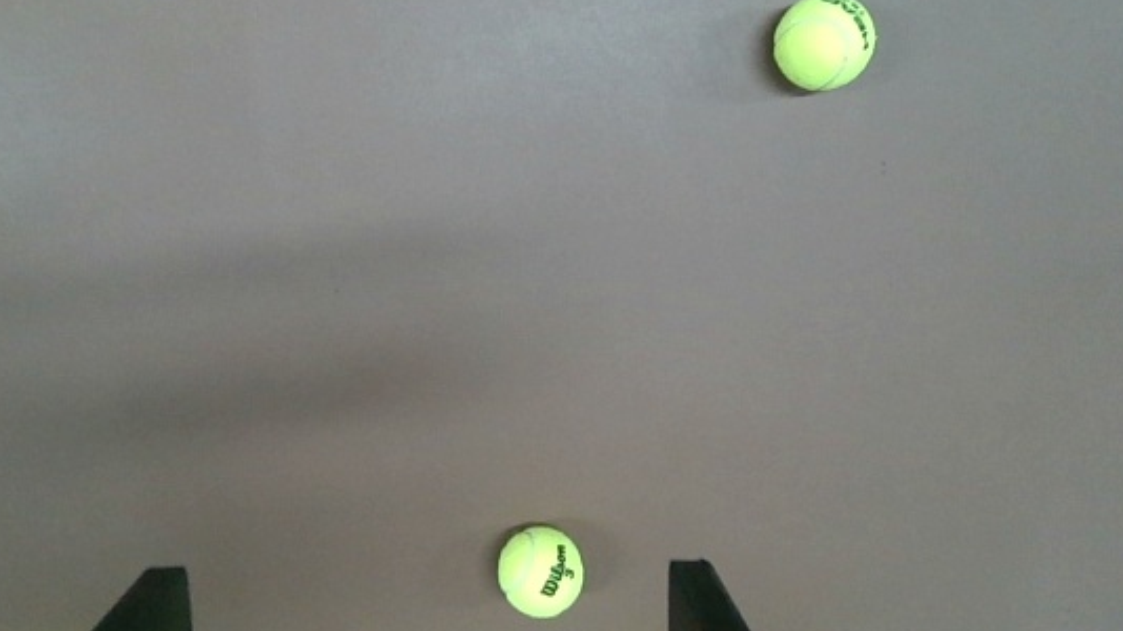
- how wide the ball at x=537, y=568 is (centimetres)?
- Probably around 6.8 cm.
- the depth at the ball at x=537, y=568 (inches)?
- Roughly 24.8 in.
